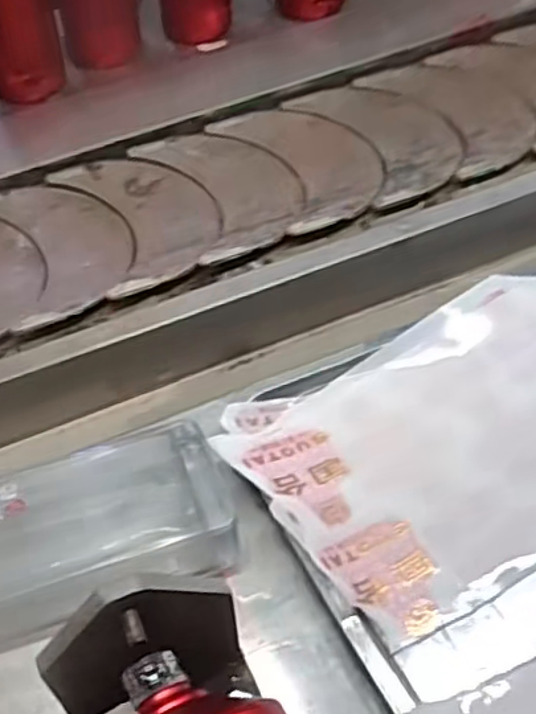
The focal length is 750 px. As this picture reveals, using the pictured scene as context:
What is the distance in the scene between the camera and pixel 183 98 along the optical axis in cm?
76.4

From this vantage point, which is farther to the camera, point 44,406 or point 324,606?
point 44,406

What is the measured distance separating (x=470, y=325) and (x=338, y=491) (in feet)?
0.556

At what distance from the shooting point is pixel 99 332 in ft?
1.780

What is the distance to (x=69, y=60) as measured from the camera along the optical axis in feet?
2.644

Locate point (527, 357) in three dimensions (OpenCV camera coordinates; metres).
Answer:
(0.182, 0.004, 0.564)

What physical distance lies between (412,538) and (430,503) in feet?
0.109

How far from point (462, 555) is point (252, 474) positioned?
0.139 meters

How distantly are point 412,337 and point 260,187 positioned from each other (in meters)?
0.204

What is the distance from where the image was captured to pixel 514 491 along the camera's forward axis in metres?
0.504

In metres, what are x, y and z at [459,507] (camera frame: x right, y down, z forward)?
(0.123, 0.099, 0.495)

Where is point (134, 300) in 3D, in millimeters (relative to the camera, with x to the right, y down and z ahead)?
(-105, -42, 586)

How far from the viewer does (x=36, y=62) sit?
0.761 metres

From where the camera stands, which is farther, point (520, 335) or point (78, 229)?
point (78, 229)

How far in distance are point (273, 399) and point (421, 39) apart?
0.456 metres

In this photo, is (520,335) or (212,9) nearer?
(520,335)

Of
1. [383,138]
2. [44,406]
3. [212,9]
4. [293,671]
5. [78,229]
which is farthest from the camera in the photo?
[212,9]

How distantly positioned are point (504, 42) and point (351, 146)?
224mm

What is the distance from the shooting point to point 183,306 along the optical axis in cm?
57.1

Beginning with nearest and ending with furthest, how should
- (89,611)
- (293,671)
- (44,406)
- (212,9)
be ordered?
1. (89,611)
2. (293,671)
3. (44,406)
4. (212,9)

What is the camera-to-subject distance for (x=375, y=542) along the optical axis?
0.464 m

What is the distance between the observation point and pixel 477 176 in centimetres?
68.0

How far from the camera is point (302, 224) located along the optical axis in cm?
62.5
